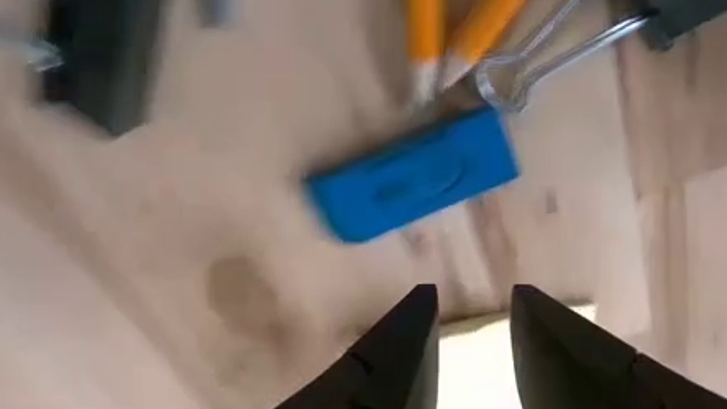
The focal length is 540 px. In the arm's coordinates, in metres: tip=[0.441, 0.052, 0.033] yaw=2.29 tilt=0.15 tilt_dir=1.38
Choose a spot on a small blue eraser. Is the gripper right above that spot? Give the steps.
Small blue eraser: pixel (409, 171)
Spot straight below the gripper: (460, 224)
Offset right in the picture ≈ -0.013 m
Offset up in the picture ≈ 0.018 m
Picture right, in the arm's axes = (cos(yaw), sin(yaw)) = (cos(2.29), sin(2.29)) = (-0.659, 0.752)
Picture up, in the arm's axes = (-sin(yaw), cos(yaw)) = (-0.752, -0.659)
Move = offset right × picture right + offset up × picture up = -0.013 × (-0.659, 0.752) + 0.018 × (-0.752, -0.659) = (-0.005, -0.022) m
Target = tip + move = (0.441, 0.052) + (-0.005, -0.022) = (0.436, 0.030) m
Length of the move = √((-0.005)² + (-0.022)²) = 0.023 m
Lined up (within 0.02 m)? 0.023 ≥ 0.02, so no
